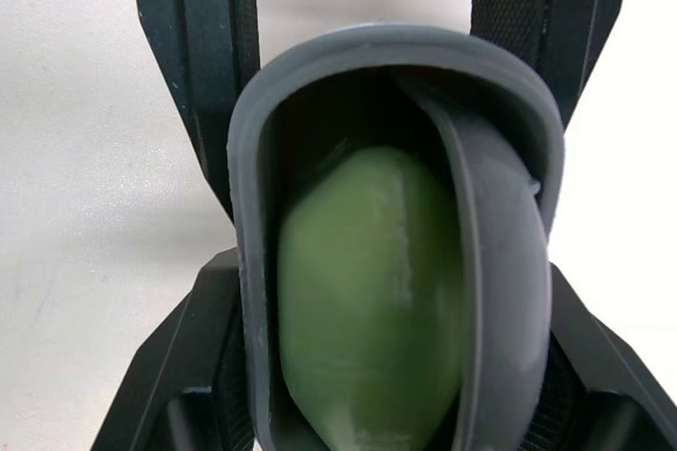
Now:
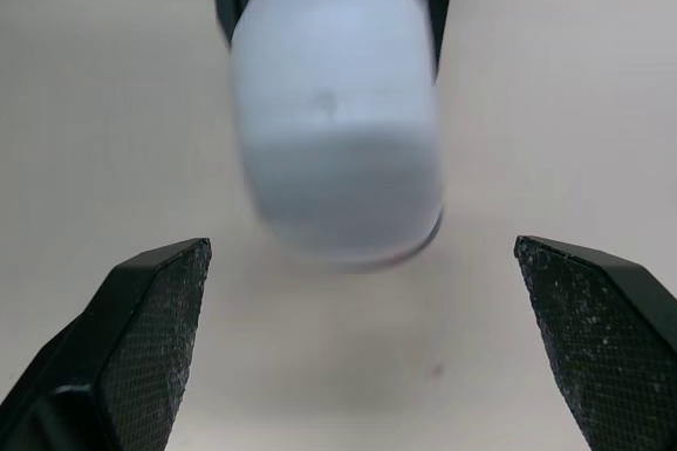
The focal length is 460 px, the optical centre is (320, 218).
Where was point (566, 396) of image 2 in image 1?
on the gripper
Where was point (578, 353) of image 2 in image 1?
on the gripper
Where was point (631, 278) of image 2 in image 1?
on the gripper
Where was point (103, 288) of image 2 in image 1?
on the gripper
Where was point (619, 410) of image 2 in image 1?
on the gripper
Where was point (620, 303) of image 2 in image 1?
on the gripper
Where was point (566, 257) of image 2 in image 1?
on the gripper
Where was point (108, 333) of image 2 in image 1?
on the gripper
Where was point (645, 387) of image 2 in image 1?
on the gripper
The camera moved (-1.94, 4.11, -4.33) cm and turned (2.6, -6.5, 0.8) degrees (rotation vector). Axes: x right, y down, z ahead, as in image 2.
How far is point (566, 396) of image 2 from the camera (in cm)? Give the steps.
Match in image 1: it moves with the camera, so can't triangulate
Depth ≈ 8.2 cm
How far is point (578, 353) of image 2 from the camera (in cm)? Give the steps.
Match in image 1: it moves with the camera, so can't triangulate
Depth ≈ 7.8 cm
